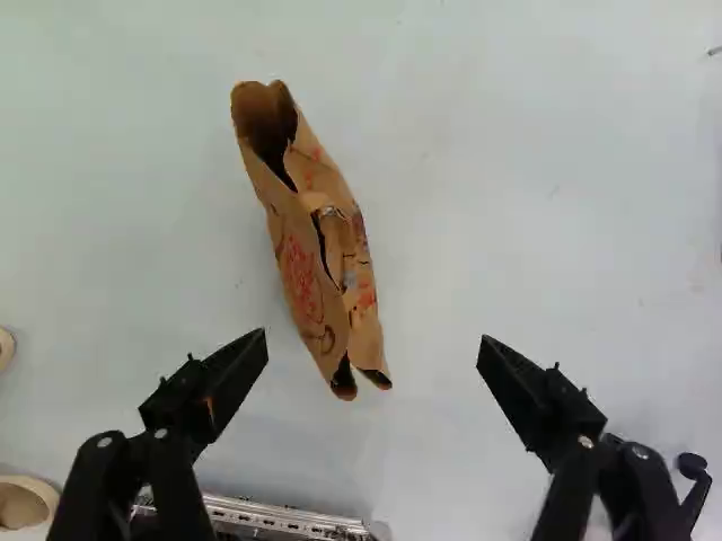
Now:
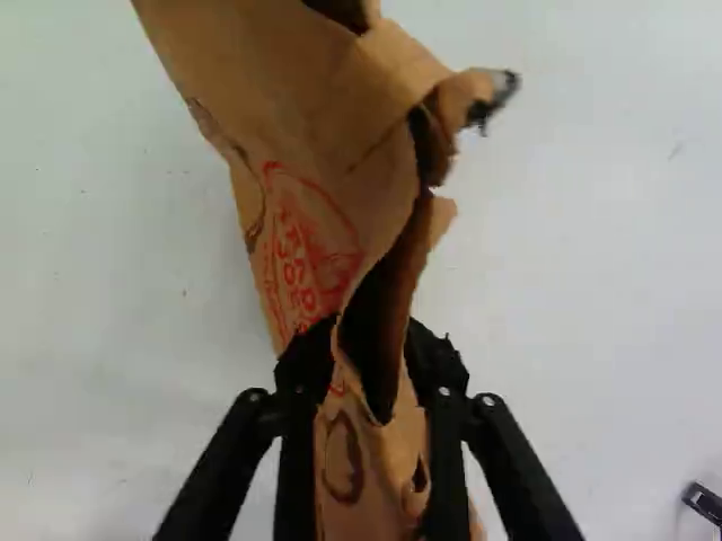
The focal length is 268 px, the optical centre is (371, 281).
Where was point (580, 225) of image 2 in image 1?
[489, 241]
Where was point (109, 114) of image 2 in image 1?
[198, 181]
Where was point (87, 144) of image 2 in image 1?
[184, 198]
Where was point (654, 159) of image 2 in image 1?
[539, 197]
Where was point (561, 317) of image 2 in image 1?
[481, 301]
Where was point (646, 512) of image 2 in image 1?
hidden
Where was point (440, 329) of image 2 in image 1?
[400, 309]
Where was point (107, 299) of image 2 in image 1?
[191, 290]
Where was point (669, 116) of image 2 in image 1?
[548, 168]
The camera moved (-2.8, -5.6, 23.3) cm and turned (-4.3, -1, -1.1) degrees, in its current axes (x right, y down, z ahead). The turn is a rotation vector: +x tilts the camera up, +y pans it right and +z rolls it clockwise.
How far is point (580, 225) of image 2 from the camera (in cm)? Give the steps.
Same point in image 1: (489, 241)
Lens distortion: small
Without the rotation = (489, 241) rotated by (4.3, 1, 1.1) degrees = (497, 222)
Disparity in x = 497 - 580 = -83 px
Pixels from centre = 497 - 371 = 126 px
Depth = (focal length * move right - pixels from centre * move ahead) / disparity = (268 * (-2.8) - 126 * 23.3) / (-83) = (-750.4 - 2935.8) / (-83) = -3686.2 / (-83) = 44.4 cm
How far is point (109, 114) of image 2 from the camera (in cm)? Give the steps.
Same point in image 1: (198, 181)
Lens distortion: too large to triangulate
Depth ≈ 31.9 cm
